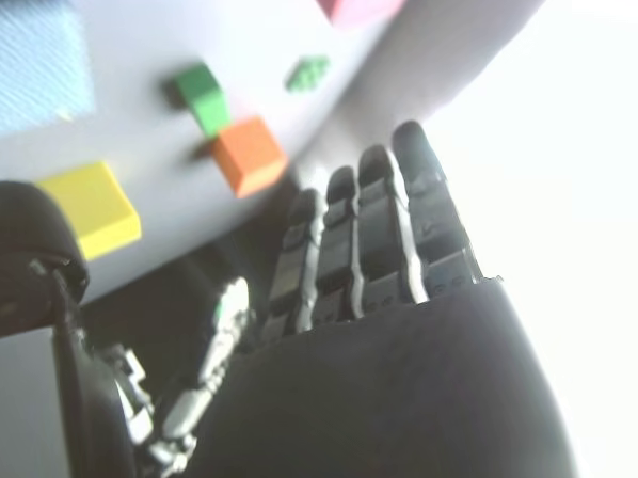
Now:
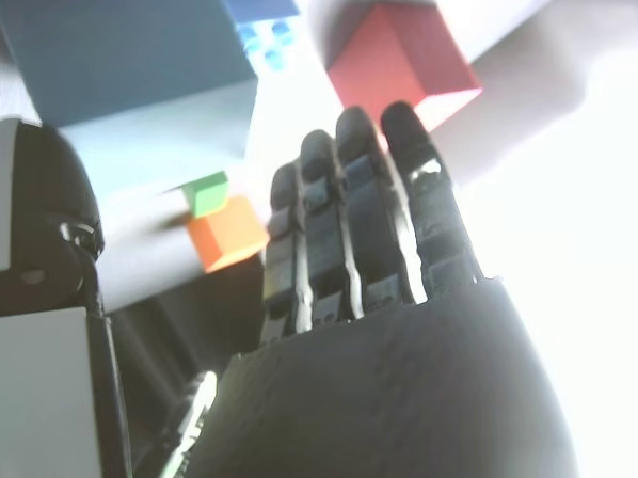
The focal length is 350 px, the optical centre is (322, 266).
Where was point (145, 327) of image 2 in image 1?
[211, 270]
